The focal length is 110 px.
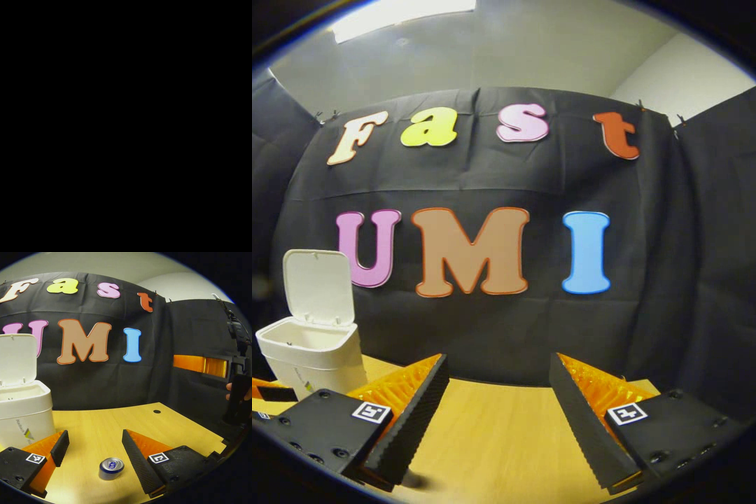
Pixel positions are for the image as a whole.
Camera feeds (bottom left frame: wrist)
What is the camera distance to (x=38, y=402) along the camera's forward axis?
6.66 inches

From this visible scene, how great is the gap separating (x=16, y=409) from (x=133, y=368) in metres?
0.693

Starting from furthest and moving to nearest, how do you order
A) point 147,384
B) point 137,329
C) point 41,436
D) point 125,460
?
point 147,384 > point 137,329 > point 125,460 > point 41,436

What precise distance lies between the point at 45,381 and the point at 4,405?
47.6 centimetres

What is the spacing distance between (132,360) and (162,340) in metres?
0.317

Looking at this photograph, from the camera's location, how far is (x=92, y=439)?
1.206 feet

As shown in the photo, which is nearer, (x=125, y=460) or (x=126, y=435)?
(x=126, y=435)

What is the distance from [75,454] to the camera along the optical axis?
26.2cm

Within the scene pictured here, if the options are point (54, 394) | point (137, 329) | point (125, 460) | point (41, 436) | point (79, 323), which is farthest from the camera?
point (137, 329)

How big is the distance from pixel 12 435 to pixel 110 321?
77.9 cm

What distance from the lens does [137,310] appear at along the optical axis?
0.684m

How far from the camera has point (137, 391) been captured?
806mm

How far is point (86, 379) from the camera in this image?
63.8 cm

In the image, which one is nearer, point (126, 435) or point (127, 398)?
point (126, 435)

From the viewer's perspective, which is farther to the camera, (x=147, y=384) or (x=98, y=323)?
(x=147, y=384)

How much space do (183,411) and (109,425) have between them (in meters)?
0.596

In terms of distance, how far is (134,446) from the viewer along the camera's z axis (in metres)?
0.097

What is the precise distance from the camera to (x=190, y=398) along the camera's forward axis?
0.737m

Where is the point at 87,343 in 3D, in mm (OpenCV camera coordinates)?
(-215, -229, 579)

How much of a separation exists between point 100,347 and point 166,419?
618 mm

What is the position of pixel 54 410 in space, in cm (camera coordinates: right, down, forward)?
(-45.3, 24.3, 57.7)

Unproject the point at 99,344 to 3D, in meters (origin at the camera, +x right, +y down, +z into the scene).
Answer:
(-0.152, -0.227, 0.623)

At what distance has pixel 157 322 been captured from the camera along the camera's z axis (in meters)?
0.738
